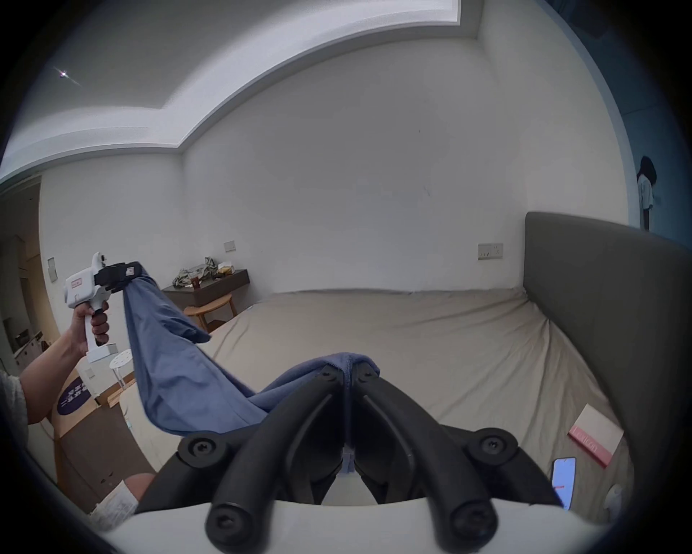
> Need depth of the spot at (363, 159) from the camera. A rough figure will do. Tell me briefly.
Around 119 cm.
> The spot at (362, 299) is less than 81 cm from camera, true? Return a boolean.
false
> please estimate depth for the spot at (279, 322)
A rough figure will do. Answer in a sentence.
It's roughly 120 cm from the lens.
